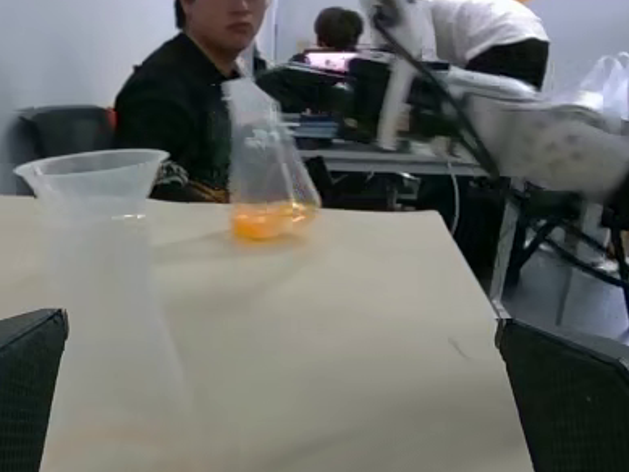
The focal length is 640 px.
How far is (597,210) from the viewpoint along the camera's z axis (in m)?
0.422

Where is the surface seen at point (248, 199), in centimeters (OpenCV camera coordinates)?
(-6.6, -3.5, 62.5)

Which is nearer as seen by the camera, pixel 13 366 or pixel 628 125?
pixel 13 366

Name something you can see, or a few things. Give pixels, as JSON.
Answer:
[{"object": "conical flask-type bottle", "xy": [107, 375]}]

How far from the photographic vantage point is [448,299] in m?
0.475

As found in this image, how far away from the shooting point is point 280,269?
55.0 centimetres

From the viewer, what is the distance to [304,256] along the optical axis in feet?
1.934

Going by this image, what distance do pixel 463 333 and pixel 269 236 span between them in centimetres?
27.6

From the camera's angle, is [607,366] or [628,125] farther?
[628,125]

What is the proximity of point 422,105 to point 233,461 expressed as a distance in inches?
9.54

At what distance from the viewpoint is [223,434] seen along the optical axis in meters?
0.302

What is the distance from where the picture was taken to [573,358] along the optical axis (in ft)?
0.275

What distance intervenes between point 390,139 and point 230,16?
701mm

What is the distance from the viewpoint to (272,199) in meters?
0.621

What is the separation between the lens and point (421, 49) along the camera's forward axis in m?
0.417

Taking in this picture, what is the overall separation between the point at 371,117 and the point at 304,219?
238 mm

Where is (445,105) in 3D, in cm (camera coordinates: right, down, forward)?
(7.6, -7.7, 40.0)
